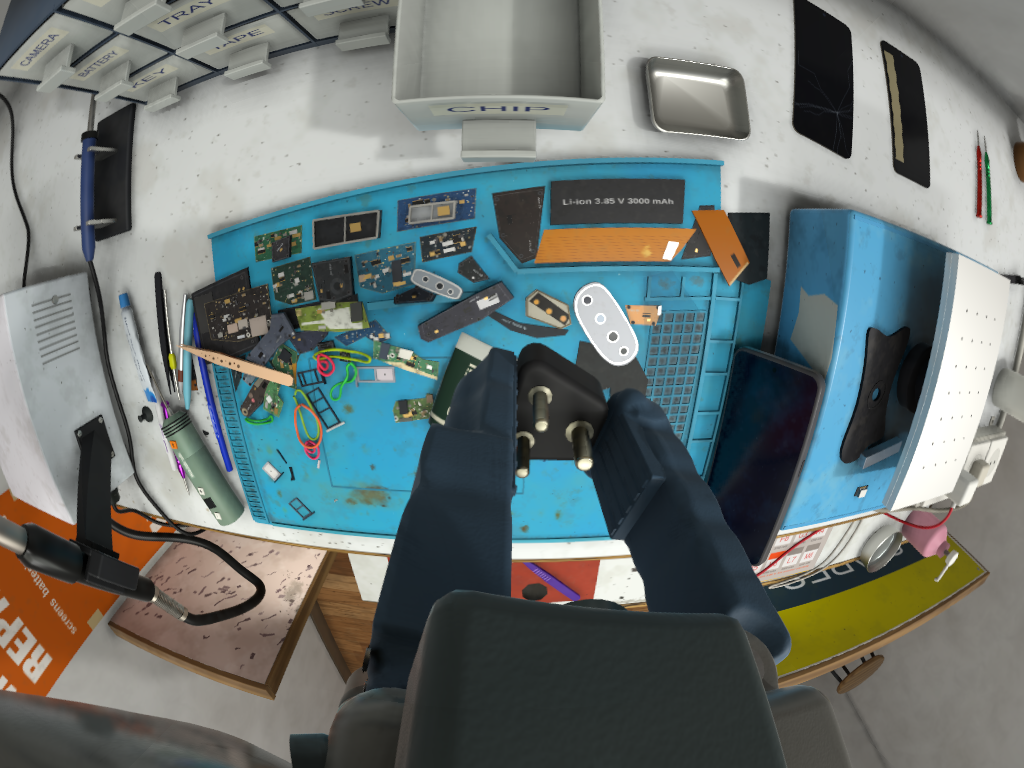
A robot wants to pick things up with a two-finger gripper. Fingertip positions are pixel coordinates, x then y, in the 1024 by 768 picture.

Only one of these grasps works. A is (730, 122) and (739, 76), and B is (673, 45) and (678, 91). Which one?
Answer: B

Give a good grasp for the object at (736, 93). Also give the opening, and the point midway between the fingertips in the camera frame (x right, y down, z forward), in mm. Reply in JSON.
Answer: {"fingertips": [[687, 54], [699, 147]], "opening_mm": 77, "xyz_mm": [133, -208, 232]}

